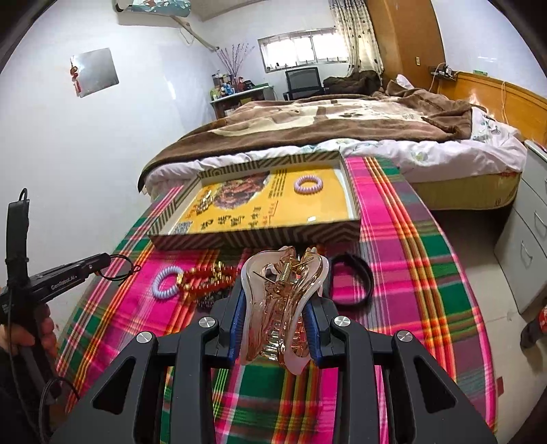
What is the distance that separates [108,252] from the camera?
1127 millimetres

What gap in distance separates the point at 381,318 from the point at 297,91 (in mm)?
2824

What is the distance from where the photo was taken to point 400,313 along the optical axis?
0.16m

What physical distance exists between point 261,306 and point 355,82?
103.53 inches

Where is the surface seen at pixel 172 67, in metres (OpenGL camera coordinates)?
(-1.041, 1.701, -1.537)

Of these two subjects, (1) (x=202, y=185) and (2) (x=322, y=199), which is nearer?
(2) (x=322, y=199)

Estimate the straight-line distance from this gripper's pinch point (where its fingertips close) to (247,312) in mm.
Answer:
35

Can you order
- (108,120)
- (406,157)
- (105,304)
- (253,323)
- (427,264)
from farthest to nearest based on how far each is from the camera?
(108,120) > (406,157) > (105,304) > (427,264) > (253,323)

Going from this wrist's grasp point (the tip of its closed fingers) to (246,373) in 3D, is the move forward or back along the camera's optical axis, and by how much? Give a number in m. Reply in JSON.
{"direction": "forward", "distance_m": 0.025}

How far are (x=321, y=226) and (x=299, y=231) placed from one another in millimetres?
27

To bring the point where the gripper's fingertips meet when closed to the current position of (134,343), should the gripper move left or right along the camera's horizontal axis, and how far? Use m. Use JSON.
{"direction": "left", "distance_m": 0.053}

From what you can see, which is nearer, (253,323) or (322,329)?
(322,329)

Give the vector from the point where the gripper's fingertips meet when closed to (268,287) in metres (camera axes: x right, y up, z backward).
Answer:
(-0.003, 0.006, 0.020)

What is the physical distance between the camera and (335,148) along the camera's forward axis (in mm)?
624

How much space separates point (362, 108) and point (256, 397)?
1.45m

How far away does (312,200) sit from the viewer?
0.33 meters

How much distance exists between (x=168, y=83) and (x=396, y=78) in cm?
221.4

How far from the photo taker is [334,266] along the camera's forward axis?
22.4cm

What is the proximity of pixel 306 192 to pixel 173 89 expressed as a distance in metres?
2.15

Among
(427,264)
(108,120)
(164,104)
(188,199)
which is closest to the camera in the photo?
(427,264)

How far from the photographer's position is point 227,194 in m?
0.41

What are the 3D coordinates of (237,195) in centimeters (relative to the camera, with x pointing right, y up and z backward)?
(-6.6, 6.4, -39.5)

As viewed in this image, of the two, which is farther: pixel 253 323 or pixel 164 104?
pixel 164 104

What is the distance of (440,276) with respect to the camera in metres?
0.17

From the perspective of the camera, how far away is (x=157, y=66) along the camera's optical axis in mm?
1341

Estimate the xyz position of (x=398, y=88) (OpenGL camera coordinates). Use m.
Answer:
(1.145, 1.276, -1.319)

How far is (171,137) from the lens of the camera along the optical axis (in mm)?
1714
